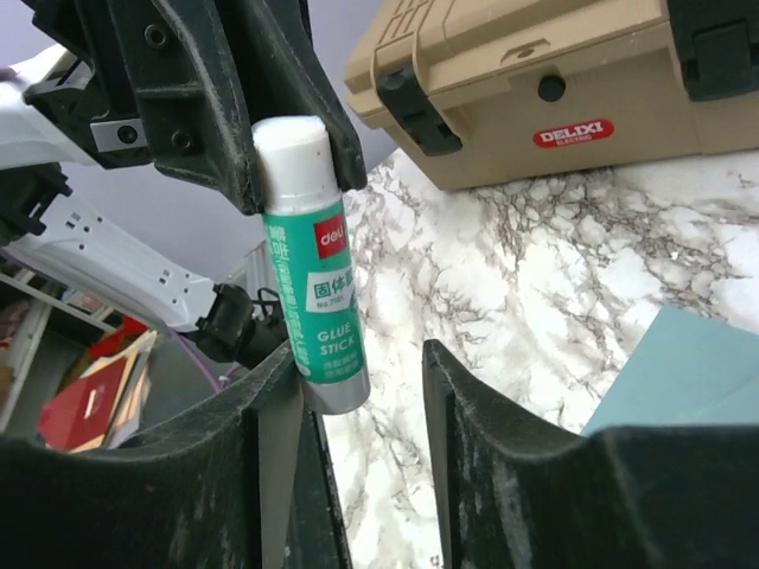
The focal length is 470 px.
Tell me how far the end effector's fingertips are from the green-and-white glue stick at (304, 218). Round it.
It's 6 centimeters.

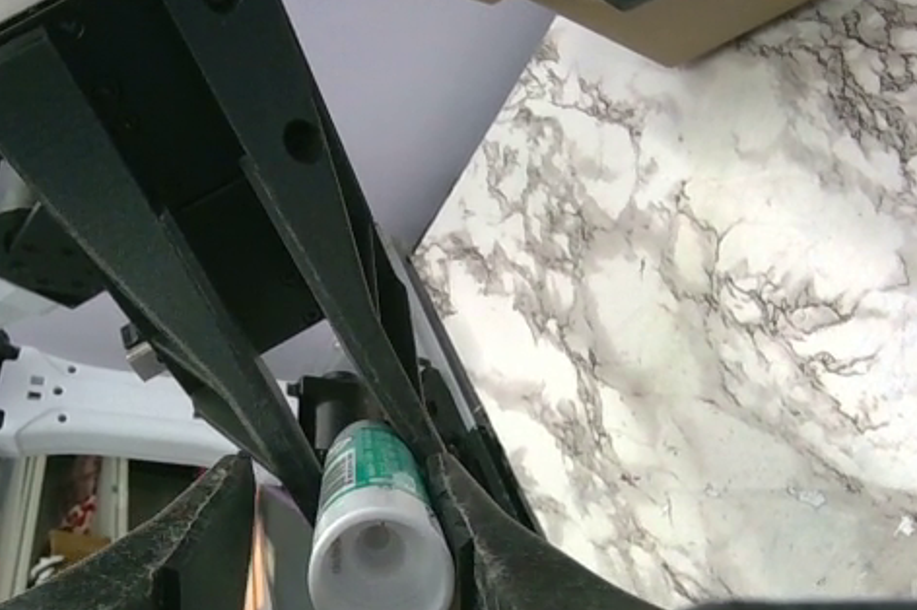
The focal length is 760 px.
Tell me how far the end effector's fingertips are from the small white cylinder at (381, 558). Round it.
It's 3 centimeters.

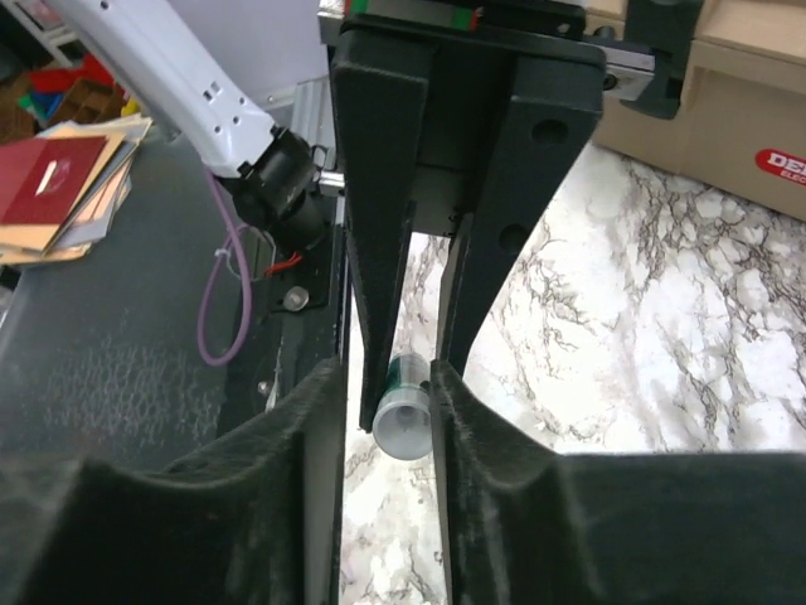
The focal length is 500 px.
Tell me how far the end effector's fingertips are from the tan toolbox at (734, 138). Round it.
It's 40 centimeters.

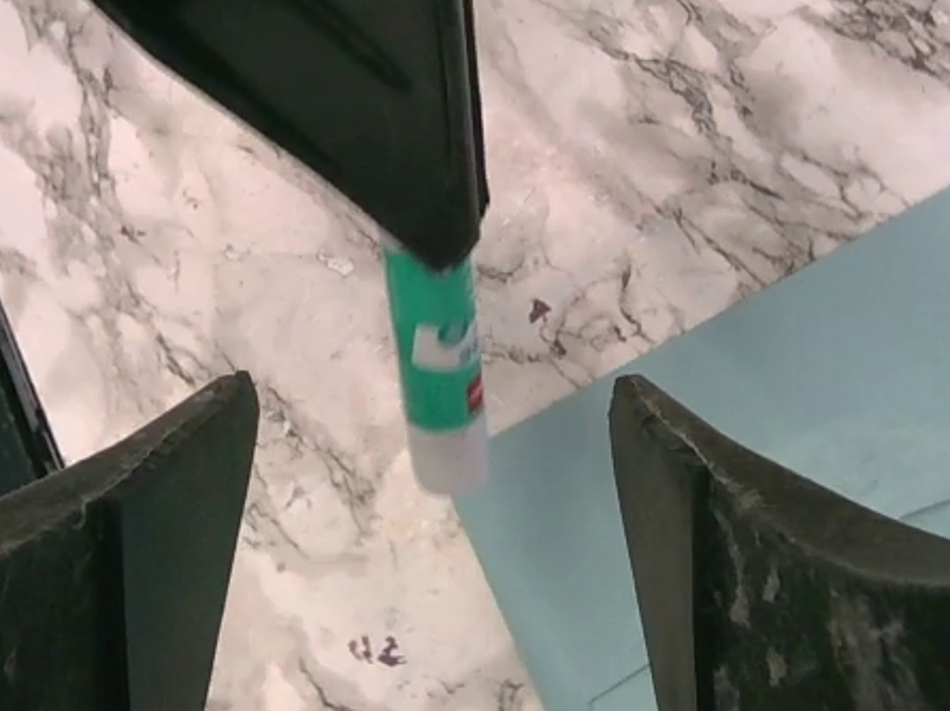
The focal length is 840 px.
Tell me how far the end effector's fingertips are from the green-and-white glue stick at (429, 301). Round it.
It's 3 centimeters.

